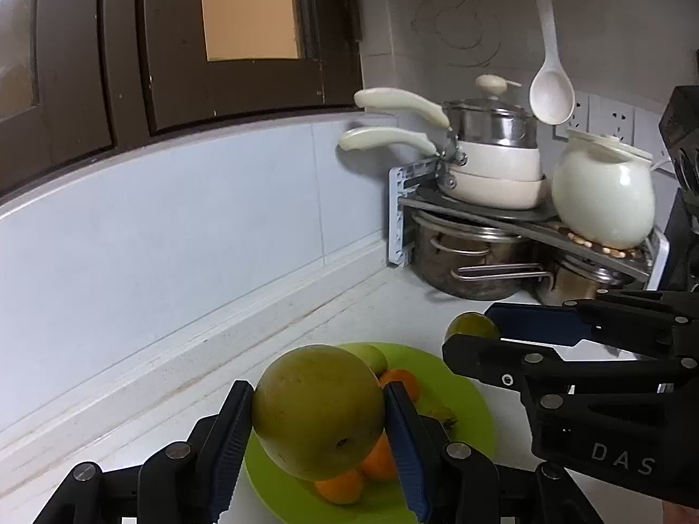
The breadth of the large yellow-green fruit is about 4.5 centimetres.
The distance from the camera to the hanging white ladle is 29.9 centimetres.
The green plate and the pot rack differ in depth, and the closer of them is the green plate.
